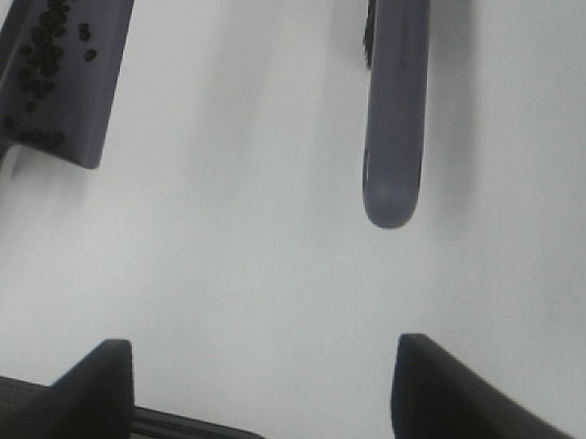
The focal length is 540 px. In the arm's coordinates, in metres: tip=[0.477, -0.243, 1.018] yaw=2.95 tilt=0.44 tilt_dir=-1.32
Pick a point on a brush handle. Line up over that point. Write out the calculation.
Brush handle: pixel (395, 134)
Where the gripper would land: (325, 290)
Error right in the picture ≈ 0.040 m
Error up in the picture ≈ 0.086 m
Picture right, in the arm's axes = (cos(yaw), sin(yaw)) = (cos(2.95), sin(2.95)) = (-0.982, 0.190)
Picture up, in the arm's axes = (-sin(yaw), cos(yaw)) = (-0.190, -0.982)
Move = error right · picture right + error up · picture up = 0.040 · (-0.982, 0.190) + 0.086 · (-0.190, -0.982) = (-0.056, -0.077) m
New position = tip + move = (0.477, -0.243) + (-0.056, -0.077) = (0.421, -0.320) m
Length of the move = √((-0.056)² + (-0.077)²) = 0.095 m
Already lined up (within 0.02 m)? 0.095 ≥ 0.02, so no
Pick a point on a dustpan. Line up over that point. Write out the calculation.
Dustpan: pixel (53, 80)
Where the gripper would land: (325, 290)
Error right in the picture ≈ -0.231 m
Error up in the picture ≈ 0.172 m
Picture right, in the arm's axes = (cos(yaw), sin(yaw)) = (cos(2.95), sin(2.95)) = (-0.982, 0.190)
Picture up, in the arm's axes = (-sin(yaw), cos(yaw)) = (-0.190, -0.982)
Move = error right · picture right + error up · picture up = -0.231 · (-0.982, 0.190) + 0.172 · (-0.190, -0.982) = (0.194, -0.213) m
New position = tip + move = (0.477, -0.243) + (0.194, -0.213) = (0.671, -0.456) m
Length of the move = √(0.194² + (-0.213)²) = 0.288 m
Already lined up (within 0.02 m)? 0.288 ≥ 0.02, so no
